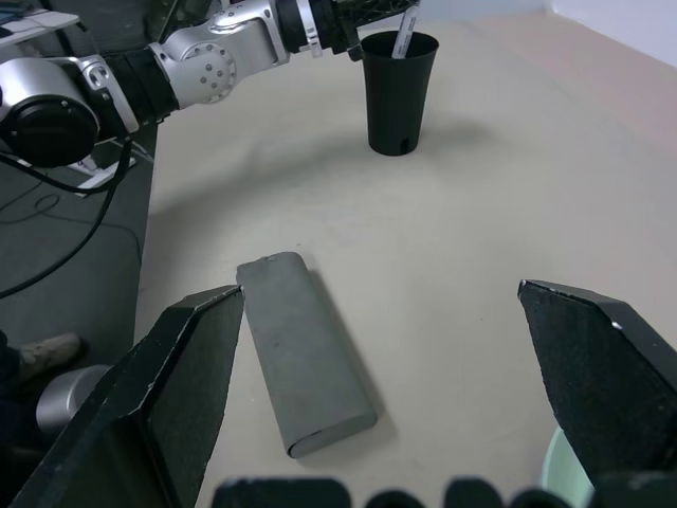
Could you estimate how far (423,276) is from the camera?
0.32m

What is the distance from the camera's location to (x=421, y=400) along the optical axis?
0.25 m

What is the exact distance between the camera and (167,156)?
1.507 ft

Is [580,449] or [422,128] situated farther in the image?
[422,128]

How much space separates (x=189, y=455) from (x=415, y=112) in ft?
1.32

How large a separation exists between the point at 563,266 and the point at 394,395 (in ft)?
0.58

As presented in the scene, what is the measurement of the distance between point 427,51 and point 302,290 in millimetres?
286

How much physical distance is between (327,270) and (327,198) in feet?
0.29

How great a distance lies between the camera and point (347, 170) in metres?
0.42

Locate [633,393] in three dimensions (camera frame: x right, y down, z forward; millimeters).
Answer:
(48, 22, 66)

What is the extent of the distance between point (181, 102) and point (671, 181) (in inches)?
17.98

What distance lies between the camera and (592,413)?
75 mm

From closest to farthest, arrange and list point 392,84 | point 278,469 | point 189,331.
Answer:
point 189,331 < point 278,469 < point 392,84

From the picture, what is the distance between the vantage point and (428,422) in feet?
0.80

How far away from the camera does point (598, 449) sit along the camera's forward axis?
0.07 metres

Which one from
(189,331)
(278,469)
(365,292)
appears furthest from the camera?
(365,292)

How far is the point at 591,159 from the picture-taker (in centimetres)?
41.9

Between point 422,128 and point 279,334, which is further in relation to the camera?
point 422,128

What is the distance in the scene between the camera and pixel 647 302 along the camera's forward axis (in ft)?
0.98

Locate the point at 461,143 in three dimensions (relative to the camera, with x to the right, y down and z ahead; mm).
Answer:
(138, -119, 445)

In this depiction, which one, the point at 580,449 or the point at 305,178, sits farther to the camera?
the point at 305,178

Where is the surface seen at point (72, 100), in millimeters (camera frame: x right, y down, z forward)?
(-185, -110, 291)
